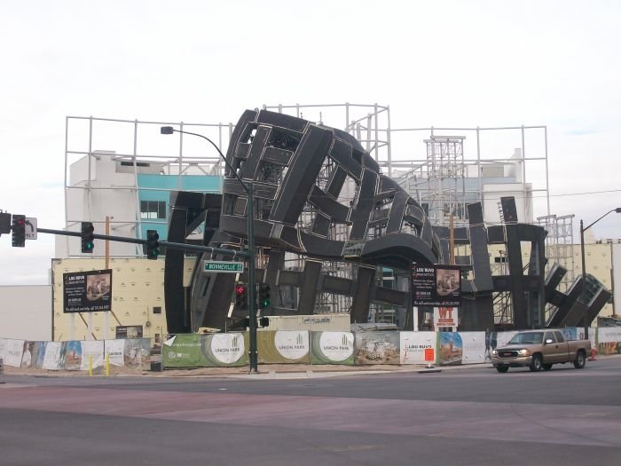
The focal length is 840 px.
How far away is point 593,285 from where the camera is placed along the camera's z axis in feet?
226

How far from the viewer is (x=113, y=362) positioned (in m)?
49.7

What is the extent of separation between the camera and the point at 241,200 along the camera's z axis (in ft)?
186

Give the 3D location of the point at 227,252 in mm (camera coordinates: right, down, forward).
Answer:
(-4136, 973, 41781)

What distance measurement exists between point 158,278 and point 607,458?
6782cm

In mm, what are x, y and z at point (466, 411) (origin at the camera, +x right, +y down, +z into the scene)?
(3431, 3930, 18469)

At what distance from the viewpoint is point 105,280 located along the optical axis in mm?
51281

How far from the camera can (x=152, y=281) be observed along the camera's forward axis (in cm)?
7669

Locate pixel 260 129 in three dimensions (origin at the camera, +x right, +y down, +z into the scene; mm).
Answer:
(-3366, -6971, 56281)

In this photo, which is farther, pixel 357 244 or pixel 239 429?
pixel 357 244

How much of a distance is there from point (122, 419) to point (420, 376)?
18.9 m

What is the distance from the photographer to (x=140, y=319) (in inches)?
3002

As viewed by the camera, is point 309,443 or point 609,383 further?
point 609,383

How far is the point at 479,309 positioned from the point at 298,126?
732 inches

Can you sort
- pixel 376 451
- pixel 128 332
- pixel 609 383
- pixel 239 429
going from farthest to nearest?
pixel 128 332
pixel 609 383
pixel 239 429
pixel 376 451

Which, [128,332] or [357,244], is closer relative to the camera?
[357,244]

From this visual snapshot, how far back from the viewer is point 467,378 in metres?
32.3

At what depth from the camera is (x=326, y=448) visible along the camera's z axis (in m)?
13.4

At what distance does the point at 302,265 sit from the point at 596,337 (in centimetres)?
2621

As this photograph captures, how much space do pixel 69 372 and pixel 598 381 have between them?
34.6m

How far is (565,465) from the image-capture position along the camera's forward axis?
1109cm

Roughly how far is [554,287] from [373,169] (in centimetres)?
1756

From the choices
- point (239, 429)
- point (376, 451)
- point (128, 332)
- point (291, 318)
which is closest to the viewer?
point (376, 451)
